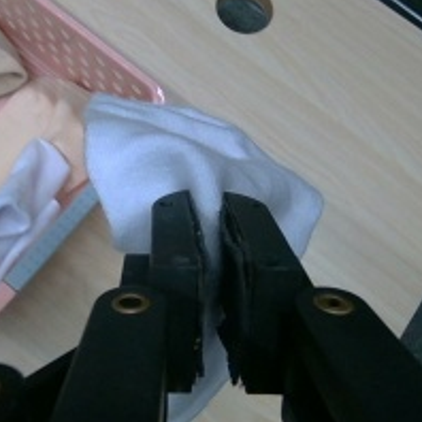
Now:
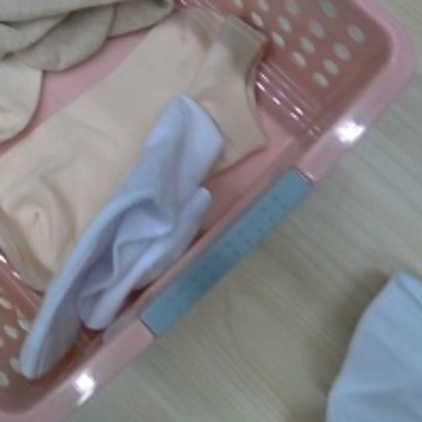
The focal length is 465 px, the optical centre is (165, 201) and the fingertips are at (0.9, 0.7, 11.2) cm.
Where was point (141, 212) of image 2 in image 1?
[6, 217]
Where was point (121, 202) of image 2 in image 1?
out of view
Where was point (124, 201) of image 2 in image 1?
out of view
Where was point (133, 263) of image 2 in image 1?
[5, 254]
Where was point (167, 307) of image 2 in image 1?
[22, 271]
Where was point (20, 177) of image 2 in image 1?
out of view
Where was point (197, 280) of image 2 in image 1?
[40, 250]
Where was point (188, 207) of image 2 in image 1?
[42, 213]
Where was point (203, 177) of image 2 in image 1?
[55, 193]
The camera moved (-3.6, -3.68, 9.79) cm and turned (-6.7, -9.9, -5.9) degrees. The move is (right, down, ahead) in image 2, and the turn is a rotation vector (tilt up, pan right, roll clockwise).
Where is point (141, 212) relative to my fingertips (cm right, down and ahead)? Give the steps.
Match in image 1: (6, 217)
Lens distortion: small
Corrected for the turn = (6, 217) rotated by (6.7, 9.9, 5.9) degrees = (93, 151)
Parallax in y = 151 - 212 = -61 px
Pixels from centre = 151 - 201 = -50 px
Depth = (focal length × move down - pixels from centre × move ahead) / parallax = (465 × (-3.68) - (-50) × 9.79) / (-61) = (-1711.2 - (-489.5)) / (-61) = -1221.7 / (-61) = 20.0 cm
Right of the camera = (x - centre x) × depth / focal length = (141 - 165) × 20.0 / 465 = -1.0 cm
Down from the camera = (y - centre y) × depth / focal length = (212 - 201) × 20.0 / 465 = 0.5 cm
From the fingertips = (right, down, depth) - fingertips = (-1.0, 0.5, 20.0) - (0.9, 0.7, 11.2) = (-1.9, -0.2, 8.8) cm
Between the fingers? no
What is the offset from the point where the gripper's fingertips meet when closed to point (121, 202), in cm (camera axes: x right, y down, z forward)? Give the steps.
Match in image 1: out of view, so can't triangulate
Estimated depth ≈ 18.3 cm
Right of the camera = (x - centre x) × depth / focal length = (121 - 165) × 18.3 / 465 = -1.7 cm
Down from the camera = (y - centre y) × depth / focal length = (202 - 201) × 18.3 / 465 = 0.0 cm
From the fingertips = (right, down, depth) - fingertips = (-1.7, 0.0, 18.3) - (0.9, 0.7, 11.2) = (-2.6, -0.7, 7.1) cm
Between the fingers? no
